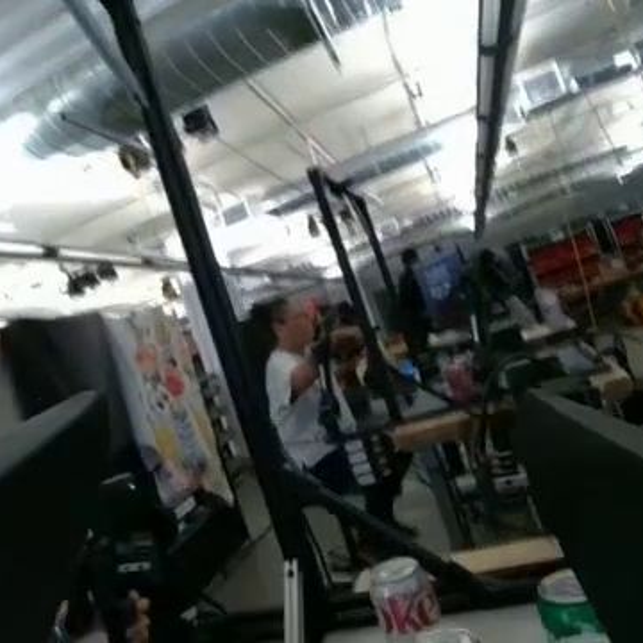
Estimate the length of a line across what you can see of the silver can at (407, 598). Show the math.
Real size ≈ 6.4 cm
Opposite edges: (376, 609), (432, 590)
Size in pixels = sqrt((432 - 376)^2 + (609 - 590)^2) = 59 px
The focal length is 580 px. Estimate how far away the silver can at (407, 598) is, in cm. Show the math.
Depth = focal length * real size / size in pixels = 580 * 6.4 / 59 = 62.9 cm
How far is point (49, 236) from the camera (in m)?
3.798
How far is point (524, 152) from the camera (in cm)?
427.5
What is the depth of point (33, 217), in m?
3.464
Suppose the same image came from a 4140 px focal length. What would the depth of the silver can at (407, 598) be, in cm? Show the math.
Depth = focal length * real size / size in pixels = 4140 * 6.4 / 59 = 449.1 cm
